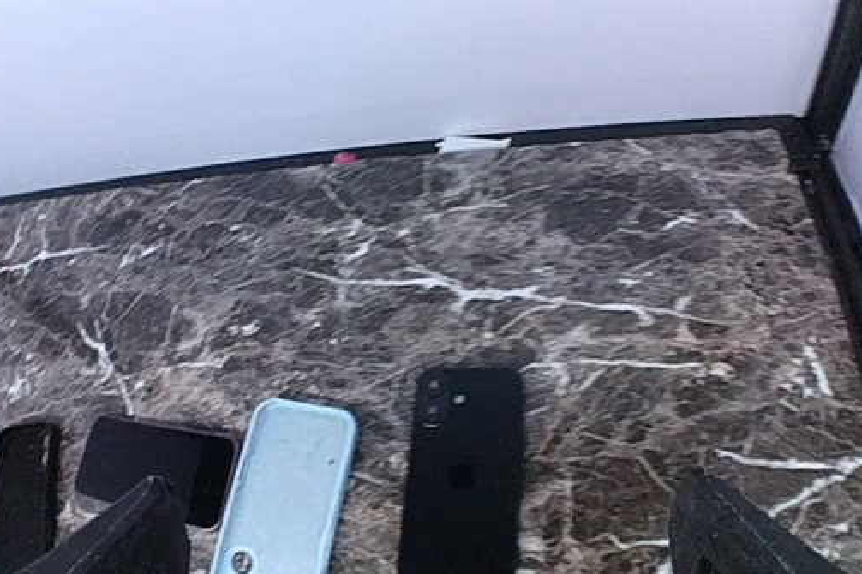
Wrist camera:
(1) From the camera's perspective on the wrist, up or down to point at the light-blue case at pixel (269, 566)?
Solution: down
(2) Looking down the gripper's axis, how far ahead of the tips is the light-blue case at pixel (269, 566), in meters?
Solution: 0.133
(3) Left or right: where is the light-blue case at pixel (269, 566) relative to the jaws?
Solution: left
